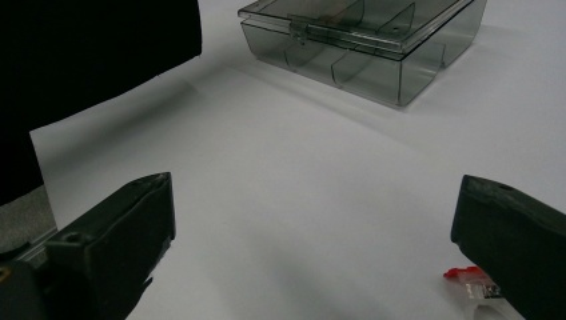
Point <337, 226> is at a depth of 6.6 in.
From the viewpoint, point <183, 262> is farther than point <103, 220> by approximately 4.5 in.
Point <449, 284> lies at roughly 5.2 in from the camera.
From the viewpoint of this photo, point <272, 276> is 6.2 in away.
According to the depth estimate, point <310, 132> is 8.9 in from the camera.
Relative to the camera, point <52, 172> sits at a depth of 11.2 in.
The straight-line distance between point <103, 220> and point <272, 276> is 4.4 in.
